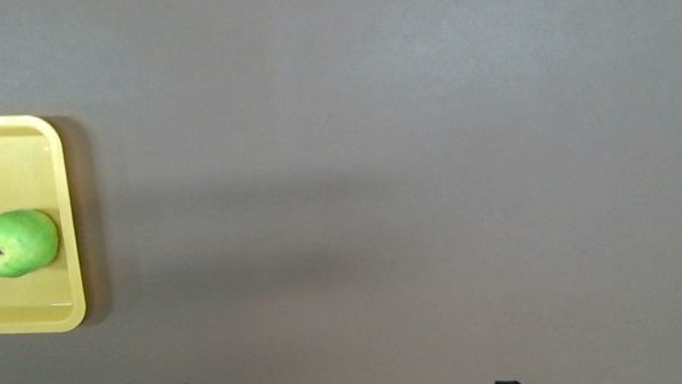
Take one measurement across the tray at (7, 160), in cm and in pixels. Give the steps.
Actual span: about 26.0 cm
Edges: (12, 116), (18, 331)
Span in the image = sqrt((18 - 12)^2 + (331 - 116)^2) = 215 px
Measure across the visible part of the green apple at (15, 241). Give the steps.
Actual span: about 7.2 cm
Edges: (6, 212), (26, 273)
Span in the image = sqrt((26 - 6)^2 + (273 - 212)^2) = 64 px
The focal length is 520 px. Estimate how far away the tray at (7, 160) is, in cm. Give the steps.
Distance = focal length * actual span / span in the image = 520 * 26.0 / 215 = 62.9 cm
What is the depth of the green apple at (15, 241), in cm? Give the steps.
Distance = focal length * actual span / span in the image = 520 * 7.2 / 64 = 58.5 cm
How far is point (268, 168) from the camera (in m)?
0.610
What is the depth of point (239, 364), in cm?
66.2
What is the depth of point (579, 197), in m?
0.607
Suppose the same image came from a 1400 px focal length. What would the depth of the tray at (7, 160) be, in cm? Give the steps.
Distance = focal length * actual span / span in the image = 1400 * 26.0 / 215 = 169.3 cm
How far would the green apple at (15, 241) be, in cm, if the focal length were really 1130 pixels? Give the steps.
Distance = focal length * actual span / span in the image = 1130 * 7.2 / 64 = 127.1 cm
